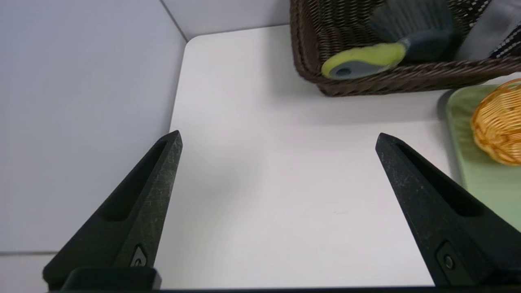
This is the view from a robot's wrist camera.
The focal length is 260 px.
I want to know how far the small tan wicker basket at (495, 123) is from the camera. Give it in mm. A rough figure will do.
The distance from the camera to the small tan wicker basket at (495, 123) is 315 millimeters.
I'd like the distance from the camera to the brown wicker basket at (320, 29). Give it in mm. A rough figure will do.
The distance between the lens and the brown wicker basket at (320, 29) is 444 millimeters.
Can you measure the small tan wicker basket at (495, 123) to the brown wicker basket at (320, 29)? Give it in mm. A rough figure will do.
The brown wicker basket at (320, 29) lies at a distance from the small tan wicker basket at (495, 123) of about 282 millimeters.
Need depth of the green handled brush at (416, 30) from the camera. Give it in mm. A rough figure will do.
The z-distance from the camera to the green handled brush at (416, 30) is 316 millimeters.
